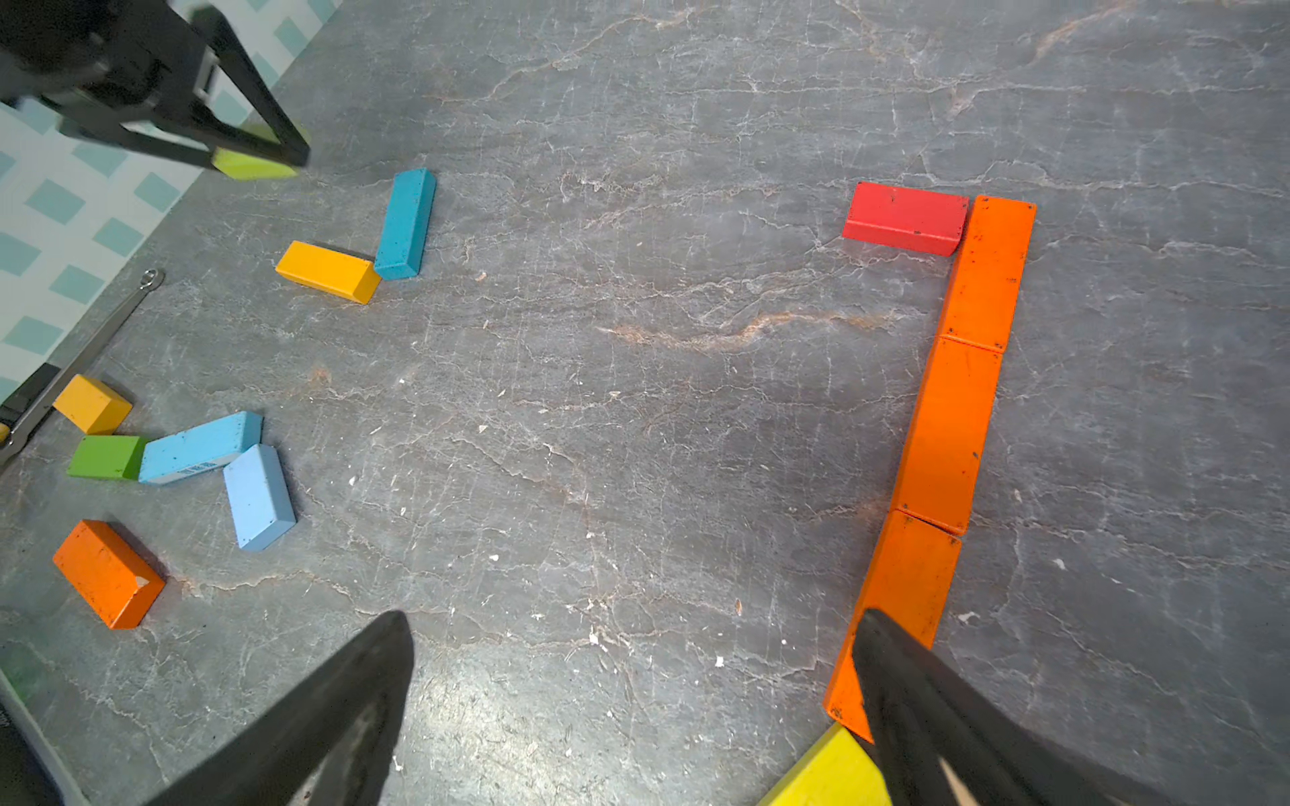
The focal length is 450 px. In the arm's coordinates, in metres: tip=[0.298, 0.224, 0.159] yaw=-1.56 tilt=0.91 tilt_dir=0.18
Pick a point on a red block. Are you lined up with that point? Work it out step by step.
Red block: pixel (897, 216)
Where the gripper would land, going straight down: (698, 629)
Error right in the picture ≈ 0.128 m
Error up in the picture ≈ 0.204 m
Picture right, in the arm's axes = (cos(yaw), sin(yaw)) = (cos(-1.56), sin(-1.56)) = (0.011, -1.000)
Picture up, in the arm's axes = (-sin(yaw), cos(yaw)) = (1.000, 0.011)
Move = error right × picture right + error up × picture up = 0.128 × (0.011, -1.000) + 0.204 × (1.000, 0.011) = (0.205, -0.126) m
Goal = tip + move = (0.298, 0.224) + (0.205, -0.126) = (0.503, 0.098) m
Length of the move = √(0.205² + (-0.126)²) = 0.241 m
Lined up (within 0.02 m)? 0.241 ≥ 0.02, so no
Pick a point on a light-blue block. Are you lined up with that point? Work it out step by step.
Light-blue block: pixel (208, 446)
Where the gripper would land, going straight down: (698, 629)
Error right in the picture ≈ -0.339 m
Error up in the picture ≈ 0.105 m
Picture right, in the arm's axes = (cos(yaw), sin(yaw)) = (cos(-1.56), sin(-1.56)) = (0.011, -1.000)
Picture up, in the arm's axes = (-sin(yaw), cos(yaw)) = (1.000, 0.011)
Move = error right × picture right + error up × picture up = -0.339 × (0.011, -1.000) + 0.105 × (1.000, 0.011) = (0.101, 0.340) m
Goal = tip + move = (0.298, 0.224) + (0.101, 0.340) = (0.399, 0.564) m
Length of the move = √(0.101² + 0.340²) = 0.355 m
Lined up (within 0.02 m)? 0.355 ≥ 0.02, so no
